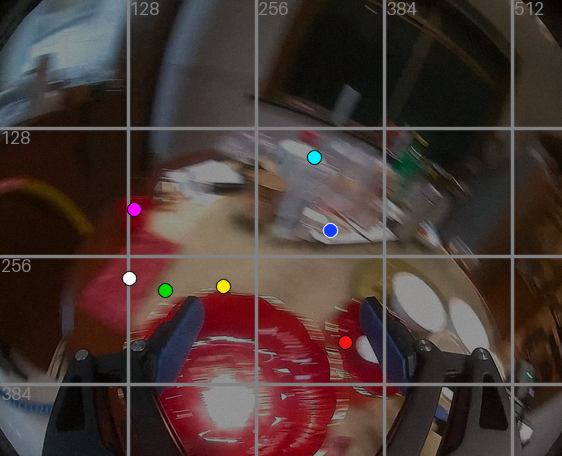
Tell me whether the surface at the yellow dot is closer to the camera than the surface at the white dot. no
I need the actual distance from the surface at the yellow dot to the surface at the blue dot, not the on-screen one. 25.7 cm
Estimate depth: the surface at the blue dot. 47.4 cm
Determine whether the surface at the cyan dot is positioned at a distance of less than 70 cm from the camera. yes
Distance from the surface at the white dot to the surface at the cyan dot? 36.9 cm
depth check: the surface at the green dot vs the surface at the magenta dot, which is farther the surface at the magenta dot
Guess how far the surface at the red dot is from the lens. 29.2 cm
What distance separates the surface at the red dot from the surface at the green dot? 27.0 cm
